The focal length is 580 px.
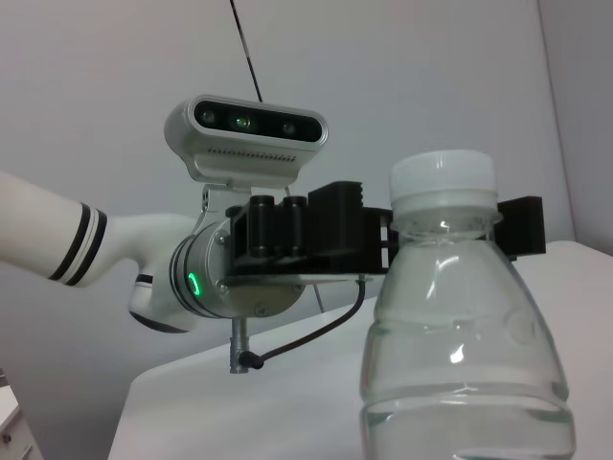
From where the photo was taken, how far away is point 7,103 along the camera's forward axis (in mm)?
650

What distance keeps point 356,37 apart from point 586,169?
13.06 inches

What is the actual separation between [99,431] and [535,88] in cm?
71.5

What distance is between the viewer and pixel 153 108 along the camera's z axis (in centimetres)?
68.0

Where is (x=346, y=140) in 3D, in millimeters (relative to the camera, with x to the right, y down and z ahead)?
(42, -115, 730)

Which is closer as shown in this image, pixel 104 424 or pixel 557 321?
pixel 557 321

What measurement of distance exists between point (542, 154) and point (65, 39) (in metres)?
0.60

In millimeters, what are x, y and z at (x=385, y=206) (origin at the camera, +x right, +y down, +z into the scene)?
(96, -33, 763)

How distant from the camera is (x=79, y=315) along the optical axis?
2.356ft

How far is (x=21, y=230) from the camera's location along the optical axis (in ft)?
1.23

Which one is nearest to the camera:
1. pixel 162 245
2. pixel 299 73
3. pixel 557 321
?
pixel 162 245

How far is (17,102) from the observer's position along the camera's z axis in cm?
65.2

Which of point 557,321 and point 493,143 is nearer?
point 557,321

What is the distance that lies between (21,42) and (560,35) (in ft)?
2.02

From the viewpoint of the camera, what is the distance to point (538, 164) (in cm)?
78.2

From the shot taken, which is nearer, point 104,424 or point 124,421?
point 124,421

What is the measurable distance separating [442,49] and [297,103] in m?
0.19

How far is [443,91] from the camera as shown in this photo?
2.409ft

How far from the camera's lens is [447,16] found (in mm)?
711

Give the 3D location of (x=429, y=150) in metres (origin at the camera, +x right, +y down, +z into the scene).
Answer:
(0.151, -0.104, 0.752)

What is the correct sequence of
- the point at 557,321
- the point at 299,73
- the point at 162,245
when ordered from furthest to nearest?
the point at 299,73 > the point at 557,321 > the point at 162,245

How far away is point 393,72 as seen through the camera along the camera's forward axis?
71.7 cm

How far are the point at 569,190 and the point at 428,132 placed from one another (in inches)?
8.60
